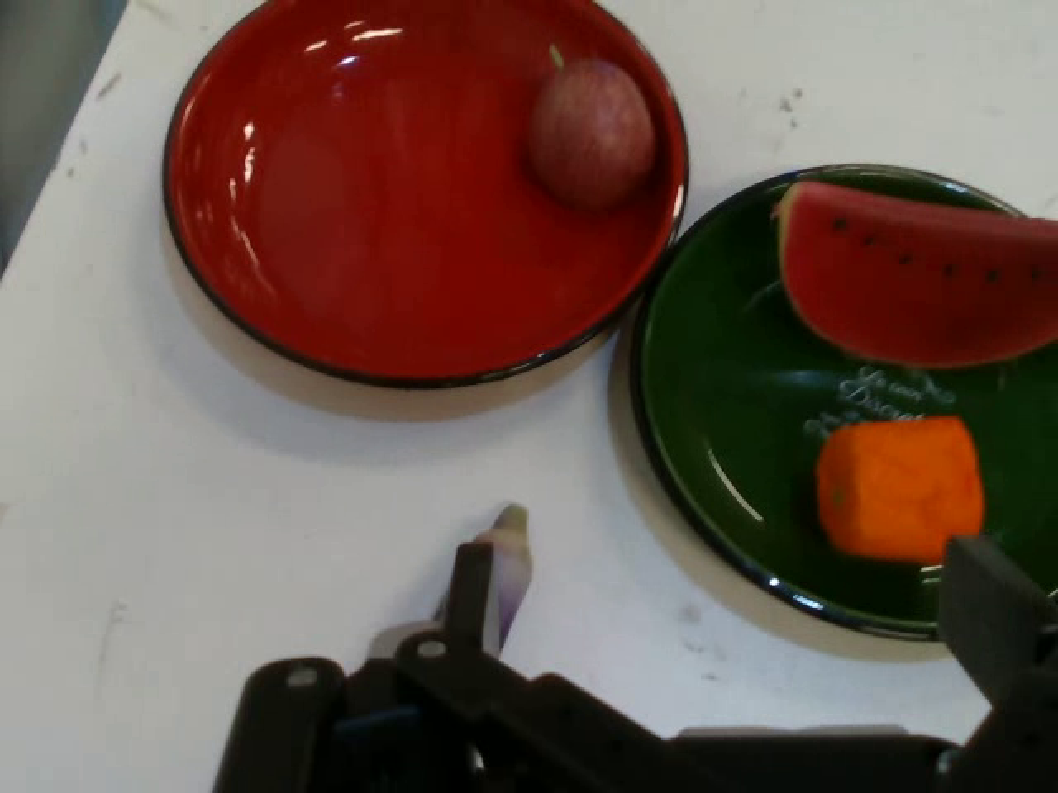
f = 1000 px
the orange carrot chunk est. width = 6.2 cm
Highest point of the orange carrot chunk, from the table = 5.9 cm
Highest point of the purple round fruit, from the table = 6.1 cm
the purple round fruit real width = 5.9 cm
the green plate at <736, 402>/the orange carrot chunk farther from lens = the green plate
